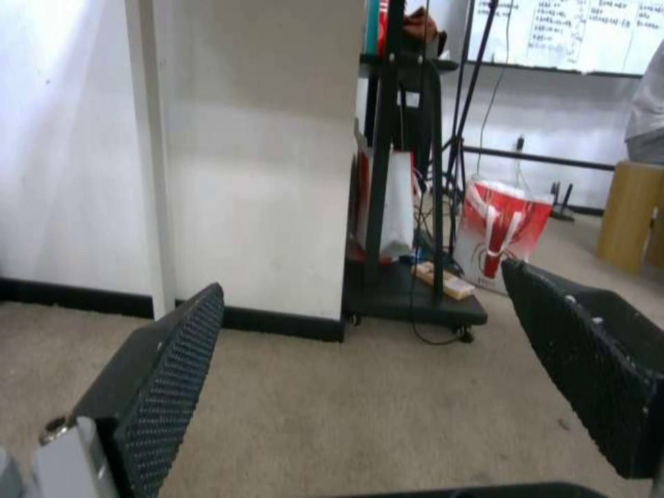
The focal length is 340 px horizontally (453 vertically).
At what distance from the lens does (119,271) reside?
34.09 inches

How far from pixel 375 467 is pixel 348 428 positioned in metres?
0.085

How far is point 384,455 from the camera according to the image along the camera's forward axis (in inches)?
24.43

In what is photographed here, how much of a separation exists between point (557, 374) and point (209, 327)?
99mm

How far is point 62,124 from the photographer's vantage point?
0.773 m

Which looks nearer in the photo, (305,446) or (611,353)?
(611,353)

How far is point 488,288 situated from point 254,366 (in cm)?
93.5

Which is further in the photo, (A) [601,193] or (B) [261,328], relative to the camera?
(A) [601,193]

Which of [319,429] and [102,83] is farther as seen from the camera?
[102,83]

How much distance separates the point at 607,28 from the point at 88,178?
308.3 centimetres

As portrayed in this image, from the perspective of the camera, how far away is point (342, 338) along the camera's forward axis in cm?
89.6

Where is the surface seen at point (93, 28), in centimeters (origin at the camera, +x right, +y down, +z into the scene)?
(-51.9, -37.2, 72.1)

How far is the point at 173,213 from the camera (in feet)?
2.690

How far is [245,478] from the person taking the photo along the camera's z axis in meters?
0.554

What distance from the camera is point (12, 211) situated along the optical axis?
0.828 meters

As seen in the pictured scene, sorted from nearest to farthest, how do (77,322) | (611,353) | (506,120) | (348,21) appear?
(611,353), (348,21), (77,322), (506,120)

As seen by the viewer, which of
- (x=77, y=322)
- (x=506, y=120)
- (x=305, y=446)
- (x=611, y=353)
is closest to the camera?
(x=611, y=353)

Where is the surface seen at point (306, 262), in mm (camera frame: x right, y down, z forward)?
(-66, 14, 848)

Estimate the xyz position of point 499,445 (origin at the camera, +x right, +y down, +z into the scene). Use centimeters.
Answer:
(33.0, 28.3, 66.5)

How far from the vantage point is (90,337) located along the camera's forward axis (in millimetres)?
807

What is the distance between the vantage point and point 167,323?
0.087 m

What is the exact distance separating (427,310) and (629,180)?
152.0cm

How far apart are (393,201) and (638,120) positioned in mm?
1575
